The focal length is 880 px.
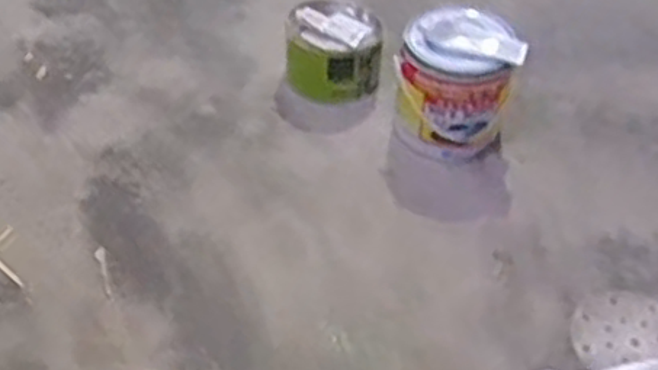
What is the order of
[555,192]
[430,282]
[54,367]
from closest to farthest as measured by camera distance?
[54,367], [430,282], [555,192]

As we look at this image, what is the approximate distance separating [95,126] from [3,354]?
1.307 ft

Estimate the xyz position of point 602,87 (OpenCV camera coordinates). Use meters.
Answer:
(0.437, -0.157, 1.436)

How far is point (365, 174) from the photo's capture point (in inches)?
49.85

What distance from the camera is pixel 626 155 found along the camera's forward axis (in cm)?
133.4

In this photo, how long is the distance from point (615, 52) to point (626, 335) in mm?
600

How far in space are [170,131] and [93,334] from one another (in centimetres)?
37.1

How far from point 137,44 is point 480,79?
0.607 m

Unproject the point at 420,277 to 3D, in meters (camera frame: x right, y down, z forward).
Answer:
(0.116, 0.119, 1.146)

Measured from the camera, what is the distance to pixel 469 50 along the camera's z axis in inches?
47.91

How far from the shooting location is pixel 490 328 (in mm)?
1104

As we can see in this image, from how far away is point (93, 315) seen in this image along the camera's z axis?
3.514 ft

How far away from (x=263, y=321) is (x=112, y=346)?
0.608ft

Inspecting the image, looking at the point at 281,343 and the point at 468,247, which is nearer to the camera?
the point at 281,343

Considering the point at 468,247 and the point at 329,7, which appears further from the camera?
the point at 329,7

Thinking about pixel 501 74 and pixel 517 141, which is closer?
pixel 501 74

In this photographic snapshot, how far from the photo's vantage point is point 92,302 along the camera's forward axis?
1.083 m

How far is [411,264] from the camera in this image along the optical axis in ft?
3.808

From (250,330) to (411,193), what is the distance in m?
0.316

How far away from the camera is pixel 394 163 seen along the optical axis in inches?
50.35

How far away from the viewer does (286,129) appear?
4.355 ft

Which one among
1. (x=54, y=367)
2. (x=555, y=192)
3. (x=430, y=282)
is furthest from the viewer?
(x=555, y=192)

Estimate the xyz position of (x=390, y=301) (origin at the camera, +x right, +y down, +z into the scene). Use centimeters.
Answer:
(7.6, 14.7, 113.3)
